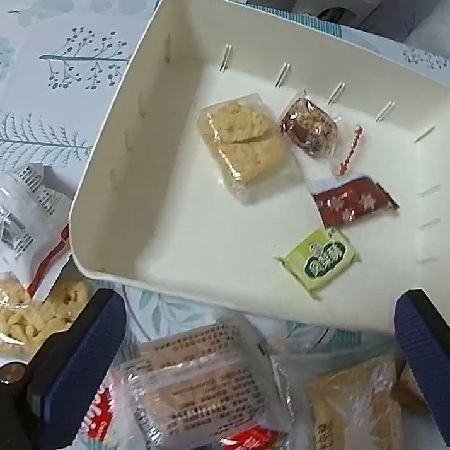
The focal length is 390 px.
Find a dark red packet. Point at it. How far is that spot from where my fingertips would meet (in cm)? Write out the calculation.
Where the fingertips would meet: at (255, 293), depth ≈ 13.1 cm
Dark red packet: at (353, 200), depth ≈ 35.4 cm
Ahead = object depth − fingertip depth = 35.4 − 13.1 = 22.3 cm
Right of the fingertips ≈ 9.0 cm
Down from the fingertips ≈ -2.7 cm
Total distance = √(ahead² + right² + down²) = √(22.3² + 9.0² + (-2.7)²) = 24.2 cm
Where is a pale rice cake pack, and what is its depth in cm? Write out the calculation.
Position in the image: (243, 144)
Edges: (225, 101), (266, 181)
Apparent size = √((266 − 225)² + (181 − 101)²) = 90 px
Actual size ≈ 8.1 cm
Depth = focal length × actual size / apparent size = 390 × 8.1 / 90 = 35.1 cm
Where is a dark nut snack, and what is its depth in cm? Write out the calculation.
Position in the image: (307, 128)
Edges: (287, 108), (335, 149)
Apparent size = √((335 − 287)² + (149 − 108)²) = 63 px
Actual size ≈ 6.0 cm
Depth = focal length × actual size / apparent size = 390 × 6.0 / 63 = 37.1 cm
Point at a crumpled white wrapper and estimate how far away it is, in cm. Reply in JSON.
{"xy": [5, 210], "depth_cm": 23.0}
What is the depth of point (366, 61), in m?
0.35
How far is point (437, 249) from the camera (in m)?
0.35
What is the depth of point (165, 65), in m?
0.37
